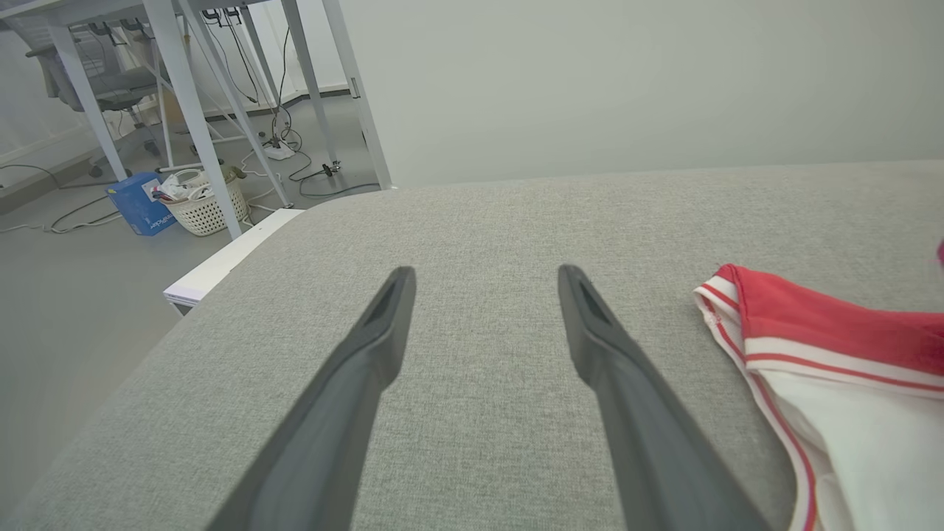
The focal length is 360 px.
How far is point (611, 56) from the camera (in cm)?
53.5
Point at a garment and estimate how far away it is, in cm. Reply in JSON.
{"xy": [837, 360], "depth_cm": 16.7}
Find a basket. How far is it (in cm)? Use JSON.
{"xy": [198, 214], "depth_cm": 125.3}
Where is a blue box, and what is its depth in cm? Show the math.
Position in the image: (145, 212)
Endpoints: (130, 177), (155, 233)
Span in pixels = sqrt((155 - 130)^2 + (233 - 177)^2) = 61 px
Actual span: about 22.4 cm
Distance = focal length * actual span / span in pixels = 360 * 22.4 / 61 = 132.2 cm
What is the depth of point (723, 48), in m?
0.497
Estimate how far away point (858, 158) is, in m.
0.538
